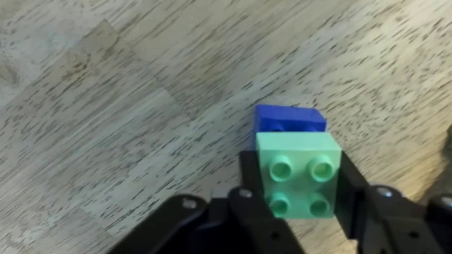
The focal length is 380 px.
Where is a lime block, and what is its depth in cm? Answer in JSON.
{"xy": [300, 184], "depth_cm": 15.2}
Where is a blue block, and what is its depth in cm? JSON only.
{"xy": [289, 117], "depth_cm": 17.3}
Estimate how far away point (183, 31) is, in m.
0.174
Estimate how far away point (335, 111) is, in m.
0.191
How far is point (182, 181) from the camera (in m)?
0.204
